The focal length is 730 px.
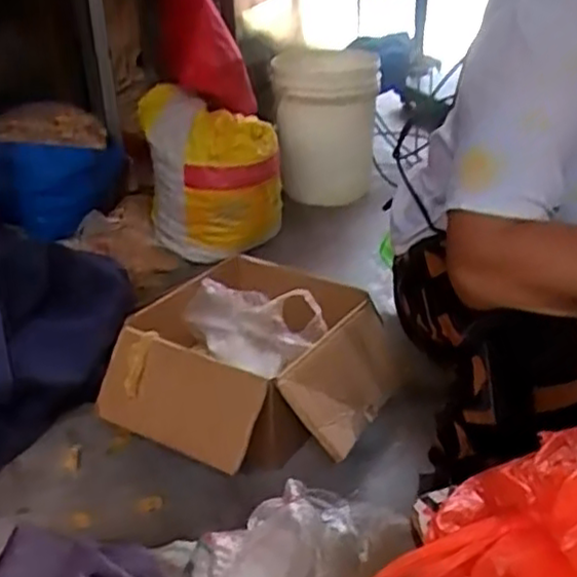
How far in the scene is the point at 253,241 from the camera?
70.38 inches

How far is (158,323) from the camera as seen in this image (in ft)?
4.107

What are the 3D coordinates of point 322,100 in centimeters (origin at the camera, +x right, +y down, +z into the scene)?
(8.2, -44.7, 173.1)

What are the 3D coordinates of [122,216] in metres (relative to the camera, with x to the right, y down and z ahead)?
(-0.423, -0.185, 1.853)

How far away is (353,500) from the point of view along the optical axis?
983 millimetres

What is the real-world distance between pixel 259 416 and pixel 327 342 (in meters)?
0.163

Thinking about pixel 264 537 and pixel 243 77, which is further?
pixel 243 77

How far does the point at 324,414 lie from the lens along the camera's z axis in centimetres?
108.6

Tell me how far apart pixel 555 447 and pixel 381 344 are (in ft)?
2.721

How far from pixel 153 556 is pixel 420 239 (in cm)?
50.1

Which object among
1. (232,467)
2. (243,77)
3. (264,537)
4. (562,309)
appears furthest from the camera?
(243,77)

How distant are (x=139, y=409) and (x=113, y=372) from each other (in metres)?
0.078

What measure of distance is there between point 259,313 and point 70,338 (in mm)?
359

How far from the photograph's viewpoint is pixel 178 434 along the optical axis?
1135 millimetres

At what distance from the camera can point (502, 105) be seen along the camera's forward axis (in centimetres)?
64.8

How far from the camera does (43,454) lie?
1203 millimetres

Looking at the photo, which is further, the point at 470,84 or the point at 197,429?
the point at 197,429

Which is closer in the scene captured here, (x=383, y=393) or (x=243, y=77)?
(x=383, y=393)

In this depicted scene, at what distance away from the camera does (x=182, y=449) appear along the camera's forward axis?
113.7cm

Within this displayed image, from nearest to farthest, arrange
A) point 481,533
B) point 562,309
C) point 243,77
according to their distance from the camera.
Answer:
point 481,533 → point 562,309 → point 243,77

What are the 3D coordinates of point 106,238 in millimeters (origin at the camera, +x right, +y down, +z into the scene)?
(-442, -121, 1760)

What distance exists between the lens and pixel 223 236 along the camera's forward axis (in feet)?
5.771

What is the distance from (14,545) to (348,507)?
1.627 ft
